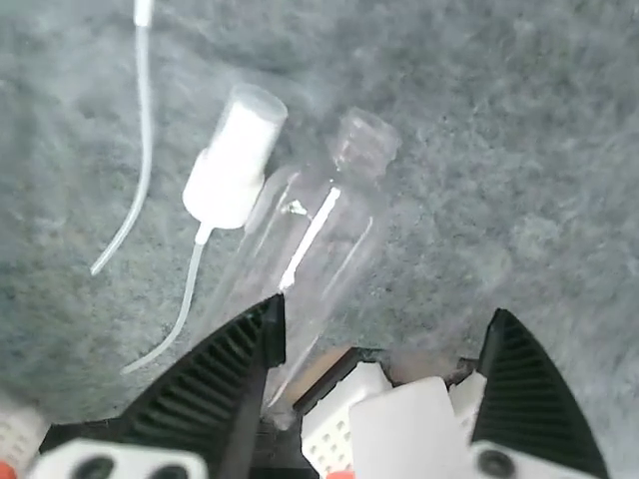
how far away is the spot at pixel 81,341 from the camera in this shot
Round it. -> I'd say 0.19 meters.
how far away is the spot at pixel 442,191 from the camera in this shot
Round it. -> I'd say 0.17 meters.
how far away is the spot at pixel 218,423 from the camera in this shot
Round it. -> I'd say 0.09 meters.
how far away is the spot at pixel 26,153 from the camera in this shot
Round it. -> I'd say 0.16 meters.
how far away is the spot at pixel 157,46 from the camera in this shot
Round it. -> I'd say 0.14 meters.
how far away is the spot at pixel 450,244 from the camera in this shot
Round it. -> I'd say 0.18 meters.
